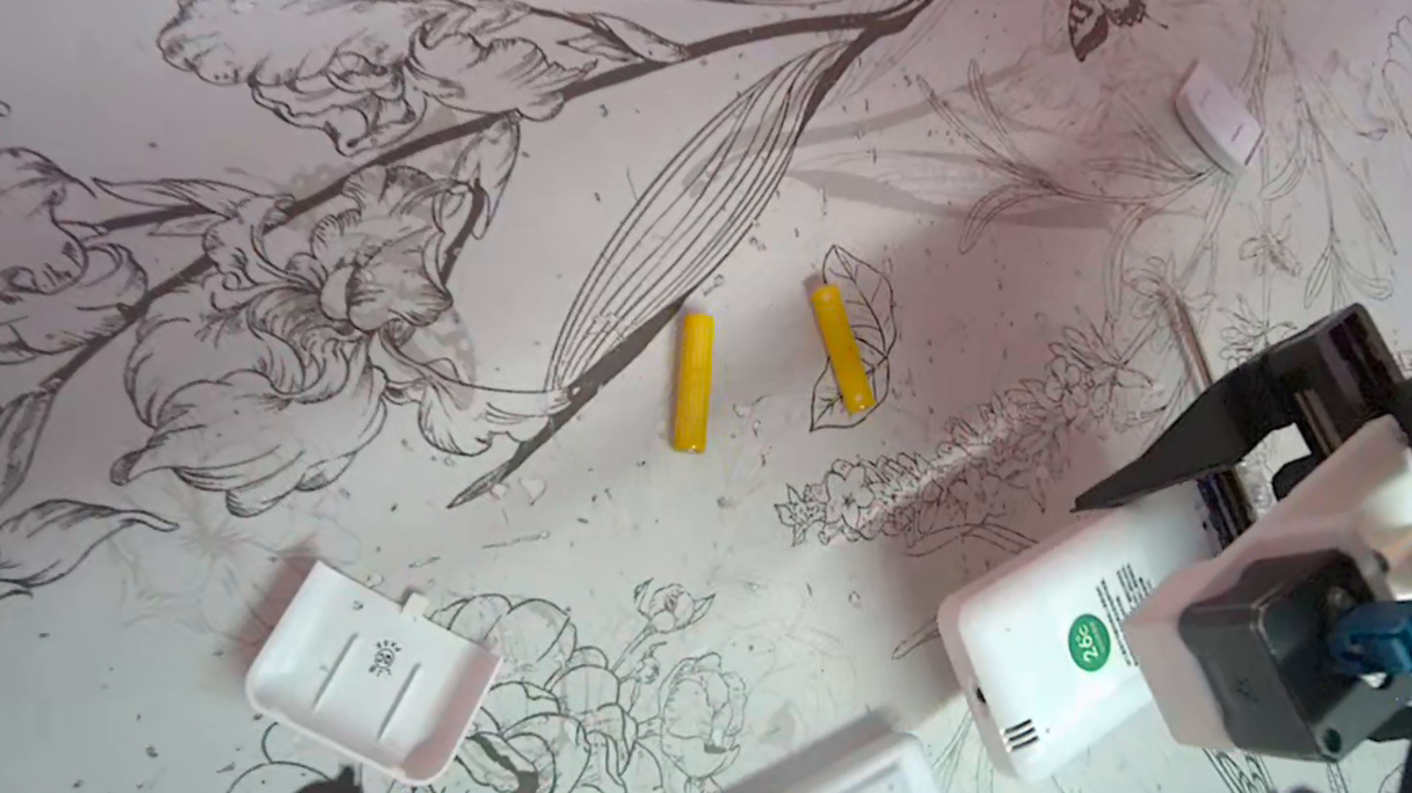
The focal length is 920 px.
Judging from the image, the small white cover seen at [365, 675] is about 5.6 centimetres long.
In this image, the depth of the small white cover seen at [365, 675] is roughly 24.6 centimetres.
